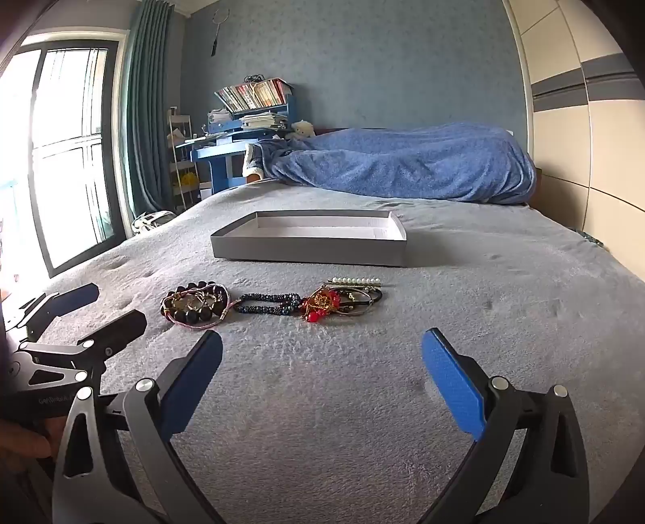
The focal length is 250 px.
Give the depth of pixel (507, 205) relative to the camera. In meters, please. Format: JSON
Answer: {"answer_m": 0.79}
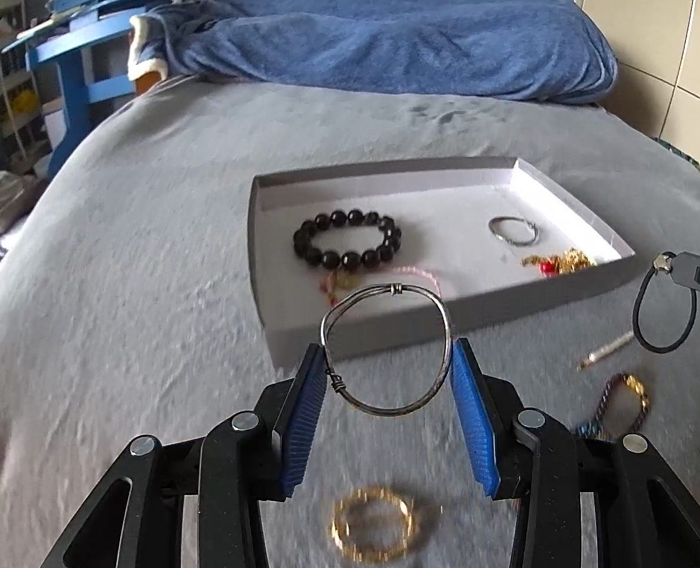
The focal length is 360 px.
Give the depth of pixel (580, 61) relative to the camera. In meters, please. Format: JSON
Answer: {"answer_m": 0.68}
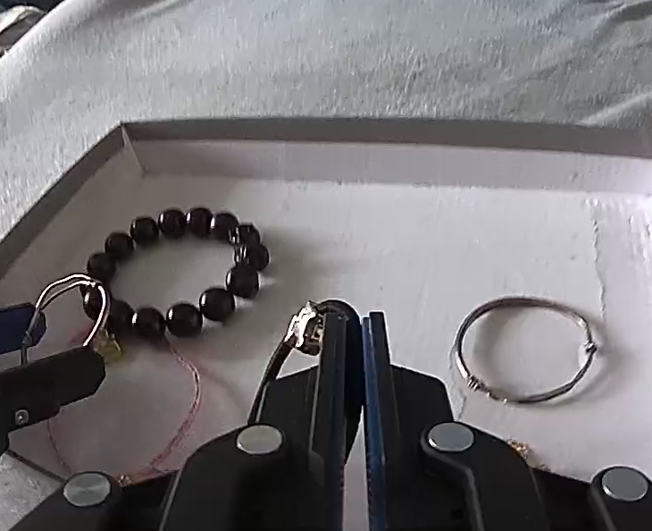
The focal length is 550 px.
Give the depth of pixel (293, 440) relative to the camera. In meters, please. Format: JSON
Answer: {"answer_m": 0.09}
